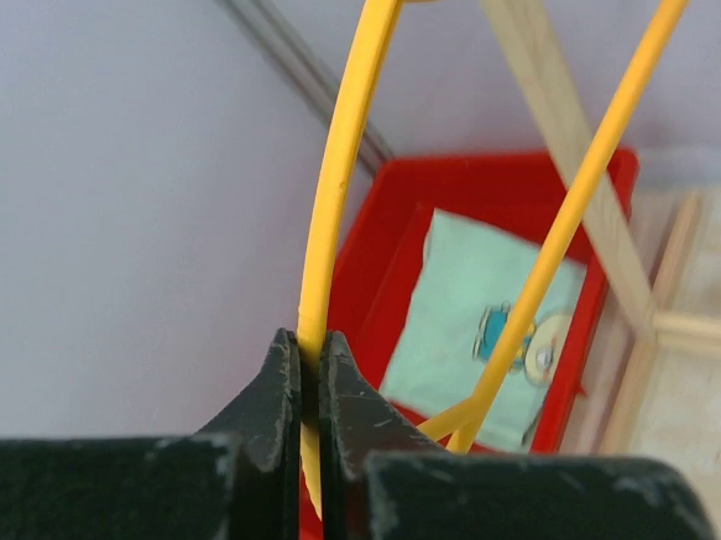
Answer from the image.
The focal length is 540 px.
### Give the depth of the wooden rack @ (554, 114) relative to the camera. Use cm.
Estimated at 27.9 centimetres.

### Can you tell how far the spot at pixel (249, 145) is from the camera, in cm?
Approximately 55.1 centimetres.

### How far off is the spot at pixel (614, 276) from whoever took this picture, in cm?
Close to 39.2 centimetres.

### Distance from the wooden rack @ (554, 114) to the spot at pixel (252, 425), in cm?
Around 25.0 centimetres, point to point.

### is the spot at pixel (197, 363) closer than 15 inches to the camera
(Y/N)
N

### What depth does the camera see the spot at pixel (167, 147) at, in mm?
The depth is 477 millimetres.

